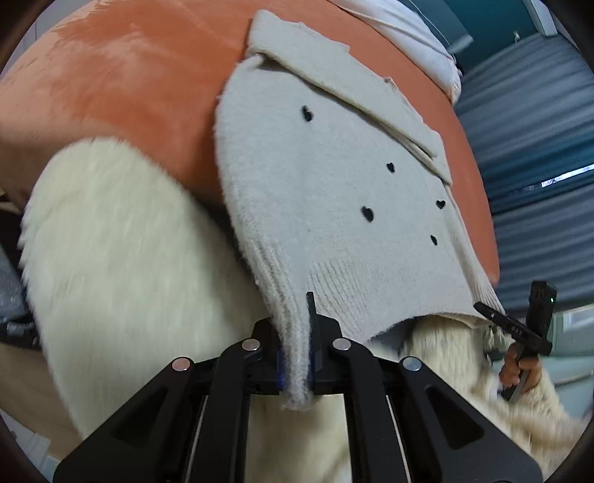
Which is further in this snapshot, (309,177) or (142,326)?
(309,177)

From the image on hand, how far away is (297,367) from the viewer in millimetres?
80

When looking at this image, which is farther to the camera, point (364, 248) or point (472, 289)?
point (472, 289)

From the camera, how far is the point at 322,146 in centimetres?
21.1

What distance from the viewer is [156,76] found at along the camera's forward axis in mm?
157

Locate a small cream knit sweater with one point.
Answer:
(334, 193)

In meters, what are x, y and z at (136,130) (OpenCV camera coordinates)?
(-0.135, -0.094, 0.141)

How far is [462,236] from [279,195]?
0.391 meters

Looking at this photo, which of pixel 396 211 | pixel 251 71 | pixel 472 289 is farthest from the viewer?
pixel 472 289

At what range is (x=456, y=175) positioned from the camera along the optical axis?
0.601m

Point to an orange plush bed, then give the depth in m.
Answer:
(141, 74), 0.147 m

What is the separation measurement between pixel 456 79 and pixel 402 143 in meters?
1.563

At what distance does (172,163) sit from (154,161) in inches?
0.59

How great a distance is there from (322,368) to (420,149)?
431 millimetres

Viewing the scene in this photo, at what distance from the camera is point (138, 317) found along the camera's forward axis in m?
0.109

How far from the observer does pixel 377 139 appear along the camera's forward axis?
293 millimetres

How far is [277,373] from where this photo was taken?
0.073m

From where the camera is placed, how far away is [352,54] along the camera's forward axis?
414 mm

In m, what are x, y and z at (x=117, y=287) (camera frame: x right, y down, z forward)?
(-0.106, 0.027, 0.103)
